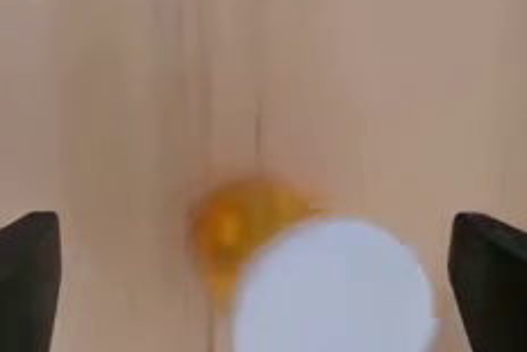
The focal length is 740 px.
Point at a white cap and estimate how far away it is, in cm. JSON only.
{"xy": [332, 328], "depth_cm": 15.4}
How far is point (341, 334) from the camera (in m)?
0.154
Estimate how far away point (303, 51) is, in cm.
21.5
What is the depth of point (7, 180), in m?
0.204
